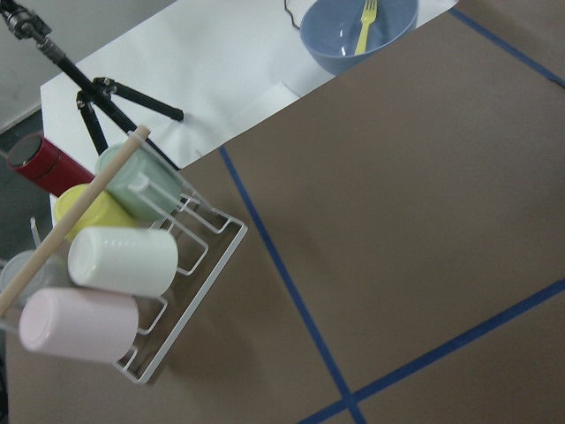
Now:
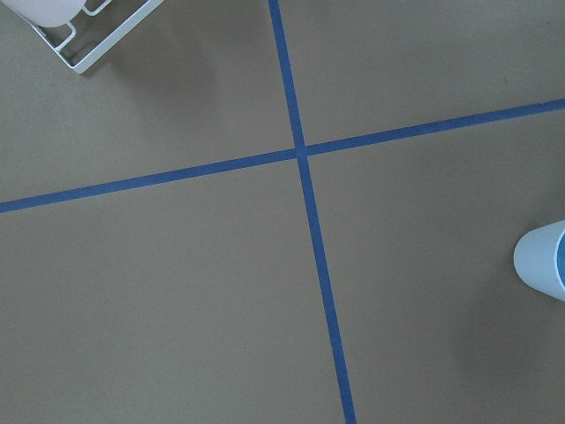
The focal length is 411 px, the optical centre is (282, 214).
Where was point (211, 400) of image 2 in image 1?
out of view
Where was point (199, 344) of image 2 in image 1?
out of view
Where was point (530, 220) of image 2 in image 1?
out of view
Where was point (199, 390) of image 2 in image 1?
out of view
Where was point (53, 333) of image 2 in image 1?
out of view
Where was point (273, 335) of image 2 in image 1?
out of view
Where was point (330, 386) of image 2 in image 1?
out of view
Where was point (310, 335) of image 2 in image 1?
out of view
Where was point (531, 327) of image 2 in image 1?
out of view
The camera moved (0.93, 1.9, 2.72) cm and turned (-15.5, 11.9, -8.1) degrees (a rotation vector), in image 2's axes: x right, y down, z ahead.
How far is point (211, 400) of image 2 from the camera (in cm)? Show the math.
Same point in image 1: out of view, so can't triangulate
Depth ≈ 38.6 cm
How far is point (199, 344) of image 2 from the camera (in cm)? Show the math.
Same point in image 1: out of view, so can't triangulate
Depth ≈ 39.0 cm
